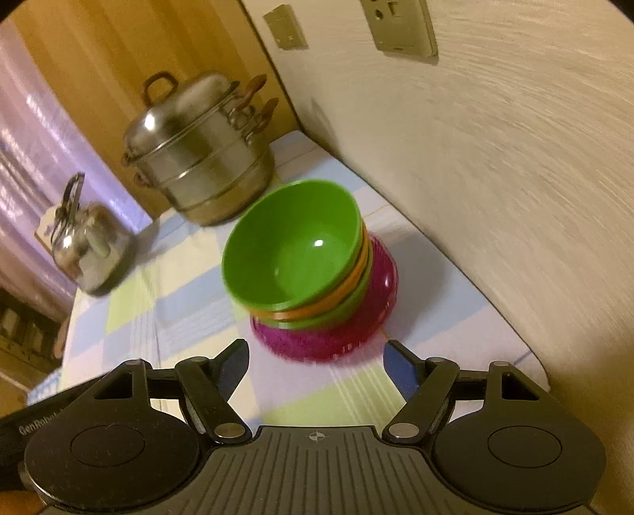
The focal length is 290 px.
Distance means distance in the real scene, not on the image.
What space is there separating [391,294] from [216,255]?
359mm

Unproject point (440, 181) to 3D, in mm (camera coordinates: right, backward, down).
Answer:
(136, -289, -100)

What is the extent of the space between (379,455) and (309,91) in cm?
61.2

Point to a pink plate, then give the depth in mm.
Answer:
[317,340], 320 mm

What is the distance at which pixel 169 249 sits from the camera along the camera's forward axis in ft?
2.07

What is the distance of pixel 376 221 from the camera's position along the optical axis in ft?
1.45

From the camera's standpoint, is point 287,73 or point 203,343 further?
point 287,73

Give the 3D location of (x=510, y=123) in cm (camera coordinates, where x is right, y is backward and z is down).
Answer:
(13.2, -14.9, -10.2)

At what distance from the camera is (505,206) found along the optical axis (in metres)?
0.21

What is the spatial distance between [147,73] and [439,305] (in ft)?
2.52

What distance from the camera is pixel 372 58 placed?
25.1cm

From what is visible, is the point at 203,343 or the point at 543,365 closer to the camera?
the point at 543,365

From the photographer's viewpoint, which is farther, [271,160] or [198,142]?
[271,160]

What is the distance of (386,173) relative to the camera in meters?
0.42

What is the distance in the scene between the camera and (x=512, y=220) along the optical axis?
206 millimetres

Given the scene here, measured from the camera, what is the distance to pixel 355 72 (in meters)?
0.30

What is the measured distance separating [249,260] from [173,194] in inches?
13.14

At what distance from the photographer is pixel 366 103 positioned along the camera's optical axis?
34.0 centimetres
